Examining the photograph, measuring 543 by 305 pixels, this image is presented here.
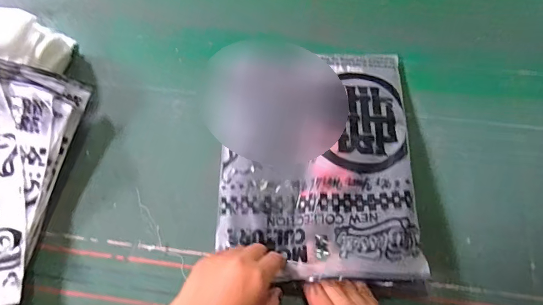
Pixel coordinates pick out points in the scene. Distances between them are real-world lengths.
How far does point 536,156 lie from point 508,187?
0.196 ft

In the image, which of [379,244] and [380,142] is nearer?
[379,244]

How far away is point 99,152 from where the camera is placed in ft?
1.722

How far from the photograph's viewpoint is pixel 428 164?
52.5 centimetres

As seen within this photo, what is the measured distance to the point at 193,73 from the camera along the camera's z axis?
58.5cm

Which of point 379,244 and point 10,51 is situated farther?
point 10,51

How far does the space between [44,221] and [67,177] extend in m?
0.061

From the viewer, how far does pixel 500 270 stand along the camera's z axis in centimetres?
47.7

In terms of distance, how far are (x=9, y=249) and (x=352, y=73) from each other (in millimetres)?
475

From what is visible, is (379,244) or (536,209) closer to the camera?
(379,244)

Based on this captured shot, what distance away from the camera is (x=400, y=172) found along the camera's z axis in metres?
0.481

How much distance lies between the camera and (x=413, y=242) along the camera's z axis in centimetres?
43.8

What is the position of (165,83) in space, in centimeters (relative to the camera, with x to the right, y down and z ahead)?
(-15.5, -10.1, 57.5)

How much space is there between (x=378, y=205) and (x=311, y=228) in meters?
0.081

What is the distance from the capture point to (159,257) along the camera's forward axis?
476mm

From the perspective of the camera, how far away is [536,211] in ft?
1.650

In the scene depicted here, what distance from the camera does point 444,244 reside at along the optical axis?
49.6cm

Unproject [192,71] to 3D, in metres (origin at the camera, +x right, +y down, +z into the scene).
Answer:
(-0.118, -0.120, 0.586)

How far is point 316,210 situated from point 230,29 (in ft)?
1.076

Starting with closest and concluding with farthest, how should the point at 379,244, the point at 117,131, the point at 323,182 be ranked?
the point at 379,244 < the point at 323,182 < the point at 117,131

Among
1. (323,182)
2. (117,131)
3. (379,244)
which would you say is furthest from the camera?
(117,131)

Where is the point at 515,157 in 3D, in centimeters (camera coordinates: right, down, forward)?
(31.6, 0.6, 52.8)

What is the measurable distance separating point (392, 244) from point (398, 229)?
1.9 cm
